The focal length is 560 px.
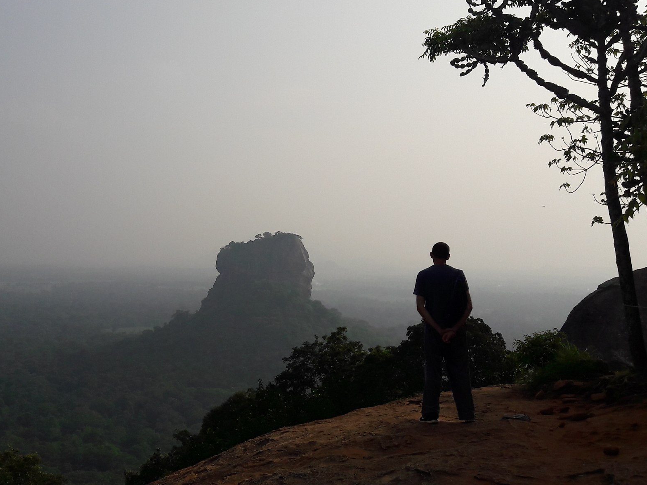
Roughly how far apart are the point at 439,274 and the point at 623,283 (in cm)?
483

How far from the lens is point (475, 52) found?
11.1 metres

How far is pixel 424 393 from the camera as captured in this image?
282 inches

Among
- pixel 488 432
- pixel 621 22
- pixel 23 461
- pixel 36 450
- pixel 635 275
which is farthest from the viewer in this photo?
pixel 36 450

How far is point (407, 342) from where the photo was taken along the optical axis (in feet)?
78.1

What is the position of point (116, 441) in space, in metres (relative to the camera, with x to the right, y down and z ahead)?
(-26.49, 25.40, 69.86)

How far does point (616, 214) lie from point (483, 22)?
13.7 feet

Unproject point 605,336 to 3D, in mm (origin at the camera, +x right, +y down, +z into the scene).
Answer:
(8009, 2681, 17311)

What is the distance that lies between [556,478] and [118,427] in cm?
8023

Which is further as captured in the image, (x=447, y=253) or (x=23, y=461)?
(x=23, y=461)

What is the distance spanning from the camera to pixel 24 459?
2857cm

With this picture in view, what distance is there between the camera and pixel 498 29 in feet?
35.5

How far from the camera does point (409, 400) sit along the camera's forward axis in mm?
9732

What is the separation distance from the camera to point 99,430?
71.6 meters

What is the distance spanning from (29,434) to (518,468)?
78061 millimetres

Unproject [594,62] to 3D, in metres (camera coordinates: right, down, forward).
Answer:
(4.73, -3.19, 10.47)

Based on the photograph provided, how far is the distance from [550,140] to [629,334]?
3.49 m

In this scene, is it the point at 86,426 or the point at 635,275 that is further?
the point at 86,426

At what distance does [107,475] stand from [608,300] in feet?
176

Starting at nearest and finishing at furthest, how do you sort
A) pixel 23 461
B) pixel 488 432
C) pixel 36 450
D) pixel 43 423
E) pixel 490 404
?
pixel 488 432, pixel 490 404, pixel 23 461, pixel 36 450, pixel 43 423

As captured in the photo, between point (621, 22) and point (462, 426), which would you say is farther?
point (621, 22)

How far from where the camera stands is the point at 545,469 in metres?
5.28

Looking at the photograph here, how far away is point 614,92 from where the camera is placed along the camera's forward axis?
10276mm
